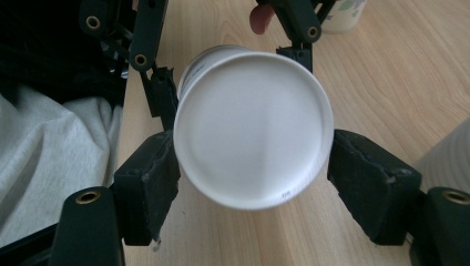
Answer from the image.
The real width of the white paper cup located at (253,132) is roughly 54 millimetres.
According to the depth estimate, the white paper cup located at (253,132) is 84 millimetres from the camera.
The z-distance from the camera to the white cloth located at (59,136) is 218 millimetres.
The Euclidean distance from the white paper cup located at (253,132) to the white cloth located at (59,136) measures 214 millimetres.
